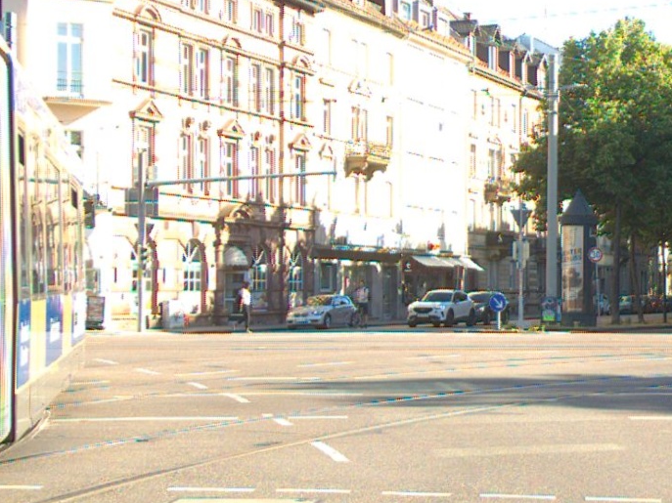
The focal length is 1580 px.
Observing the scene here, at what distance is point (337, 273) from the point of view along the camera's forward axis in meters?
79.9

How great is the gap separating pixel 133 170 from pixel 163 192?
90.6 inches

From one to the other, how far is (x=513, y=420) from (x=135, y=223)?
47.3 meters

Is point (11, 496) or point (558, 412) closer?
point (11, 496)

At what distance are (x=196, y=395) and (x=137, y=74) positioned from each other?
4438cm

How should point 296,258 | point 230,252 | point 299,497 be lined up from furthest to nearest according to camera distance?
1. point 296,258
2. point 230,252
3. point 299,497

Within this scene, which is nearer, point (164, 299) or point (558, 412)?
point (558, 412)

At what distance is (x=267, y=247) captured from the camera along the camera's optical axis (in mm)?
73626

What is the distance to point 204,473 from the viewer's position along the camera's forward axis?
1187 centimetres

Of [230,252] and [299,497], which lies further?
[230,252]

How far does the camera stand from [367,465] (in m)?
12.3

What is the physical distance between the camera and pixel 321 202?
78.3 metres

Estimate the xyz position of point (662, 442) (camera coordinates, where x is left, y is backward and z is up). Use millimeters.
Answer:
(-2921, -13955, -1648)

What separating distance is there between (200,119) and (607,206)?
1899 cm

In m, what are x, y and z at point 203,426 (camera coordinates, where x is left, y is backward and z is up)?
(1.27, -15.68, -1.62)

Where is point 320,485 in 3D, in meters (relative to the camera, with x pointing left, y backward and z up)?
(0.11, -10.93, -1.53)

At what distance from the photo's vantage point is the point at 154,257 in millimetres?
64253

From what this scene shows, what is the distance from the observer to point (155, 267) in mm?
64246

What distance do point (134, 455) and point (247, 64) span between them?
5918cm

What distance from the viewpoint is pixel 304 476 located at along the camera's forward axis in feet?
38.0

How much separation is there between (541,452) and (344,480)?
2.35 metres

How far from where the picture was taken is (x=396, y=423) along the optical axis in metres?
15.7

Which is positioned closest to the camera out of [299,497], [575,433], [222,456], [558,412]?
[299,497]
